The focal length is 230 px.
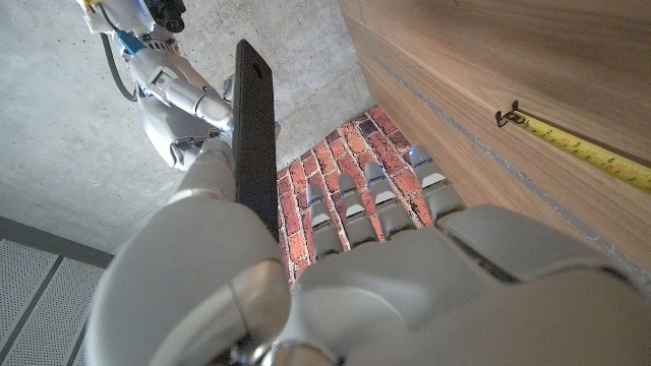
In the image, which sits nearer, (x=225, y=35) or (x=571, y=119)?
(x=571, y=119)

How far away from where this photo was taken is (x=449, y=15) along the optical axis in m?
0.286

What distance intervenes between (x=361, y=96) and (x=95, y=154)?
1.066 m

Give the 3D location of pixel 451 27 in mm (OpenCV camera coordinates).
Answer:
(169, -192, 294)

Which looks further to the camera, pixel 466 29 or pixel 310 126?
pixel 310 126

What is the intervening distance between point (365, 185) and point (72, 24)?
3.126 ft

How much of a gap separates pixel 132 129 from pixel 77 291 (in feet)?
2.561

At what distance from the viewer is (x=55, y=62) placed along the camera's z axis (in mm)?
681

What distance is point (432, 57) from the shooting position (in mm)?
369

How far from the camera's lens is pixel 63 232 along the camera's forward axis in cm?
105.5

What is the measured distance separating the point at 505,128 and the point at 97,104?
111.8 centimetres

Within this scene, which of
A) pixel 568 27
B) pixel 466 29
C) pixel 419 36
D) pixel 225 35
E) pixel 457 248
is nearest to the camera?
pixel 457 248

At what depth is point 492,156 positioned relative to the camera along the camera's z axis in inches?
13.59

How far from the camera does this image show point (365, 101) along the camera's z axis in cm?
97.0

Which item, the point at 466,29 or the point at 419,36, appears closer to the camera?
the point at 466,29

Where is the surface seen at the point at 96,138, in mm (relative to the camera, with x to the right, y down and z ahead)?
(-825, -171, 834)

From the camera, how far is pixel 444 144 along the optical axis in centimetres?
49.5

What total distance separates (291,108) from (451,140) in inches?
25.16

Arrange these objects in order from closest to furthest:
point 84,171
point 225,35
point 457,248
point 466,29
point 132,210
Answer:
point 457,248 → point 466,29 → point 225,35 → point 84,171 → point 132,210

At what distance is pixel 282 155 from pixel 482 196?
79.7 centimetres

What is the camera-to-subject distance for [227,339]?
4.5 cm

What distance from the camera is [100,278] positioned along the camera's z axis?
112.9cm

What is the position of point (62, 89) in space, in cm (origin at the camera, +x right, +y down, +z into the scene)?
(-82.4, -29.2, 72.6)
